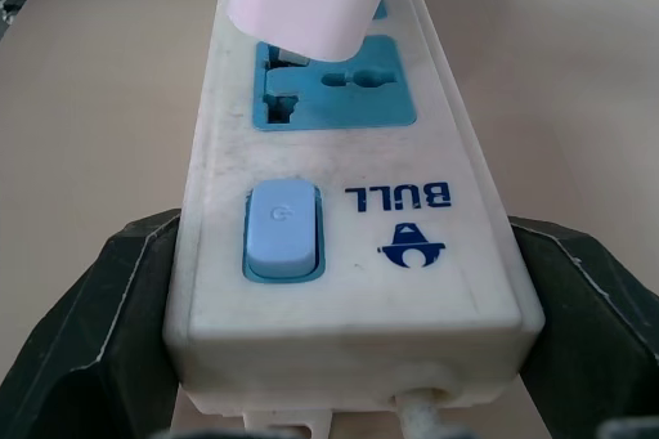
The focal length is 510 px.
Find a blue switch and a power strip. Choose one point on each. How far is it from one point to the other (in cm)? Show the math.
Blue switch: pixel (281, 237), depth ≈ 7.9 cm
Power strip: pixel (415, 299), depth ≈ 7.5 cm
Offset across the image ≈ 2.2 cm
Depth offset = 7.9 - 7.5 = 0.4 cm
Total distance = √(offset across the image² + depth offset²) = √(2.2² + 0.4²) = 2.2 cm
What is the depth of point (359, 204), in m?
0.087
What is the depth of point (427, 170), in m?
0.091
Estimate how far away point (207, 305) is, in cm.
7.4
